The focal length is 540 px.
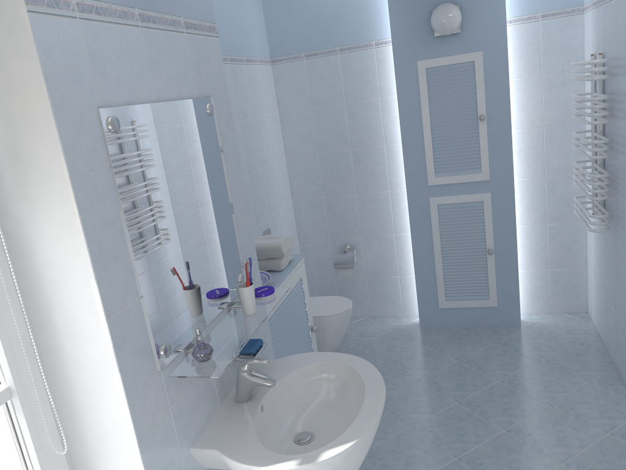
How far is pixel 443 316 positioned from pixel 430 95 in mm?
1563

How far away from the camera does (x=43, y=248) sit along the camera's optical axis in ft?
4.03

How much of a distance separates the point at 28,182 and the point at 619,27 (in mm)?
2699

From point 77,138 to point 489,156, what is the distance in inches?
114

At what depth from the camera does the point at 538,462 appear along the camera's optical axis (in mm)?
2485

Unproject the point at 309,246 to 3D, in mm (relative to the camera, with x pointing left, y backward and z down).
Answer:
(31, -4261, 94)

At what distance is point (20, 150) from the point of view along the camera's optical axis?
1.17 metres

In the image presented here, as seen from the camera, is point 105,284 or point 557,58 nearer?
point 105,284

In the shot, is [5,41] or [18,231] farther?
[18,231]

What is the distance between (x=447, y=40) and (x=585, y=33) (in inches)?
33.0

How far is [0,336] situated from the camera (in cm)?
119

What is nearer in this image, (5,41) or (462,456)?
(5,41)

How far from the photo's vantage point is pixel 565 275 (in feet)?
12.5

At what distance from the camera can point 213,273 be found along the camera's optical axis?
1.75m

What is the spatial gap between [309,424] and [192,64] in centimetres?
123

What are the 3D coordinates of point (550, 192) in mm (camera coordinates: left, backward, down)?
(-1617, -3690, -289)

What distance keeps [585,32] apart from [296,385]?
9.37 ft

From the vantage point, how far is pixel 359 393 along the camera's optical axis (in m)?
1.84

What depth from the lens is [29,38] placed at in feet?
3.57

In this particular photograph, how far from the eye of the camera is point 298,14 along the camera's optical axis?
3.79 metres

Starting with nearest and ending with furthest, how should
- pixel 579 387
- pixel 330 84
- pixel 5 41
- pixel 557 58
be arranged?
pixel 5 41, pixel 579 387, pixel 557 58, pixel 330 84

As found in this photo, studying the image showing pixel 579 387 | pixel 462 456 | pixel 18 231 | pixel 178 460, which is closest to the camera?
pixel 18 231

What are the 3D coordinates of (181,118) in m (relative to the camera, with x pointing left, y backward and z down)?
(0.39, -1.62, -0.35)
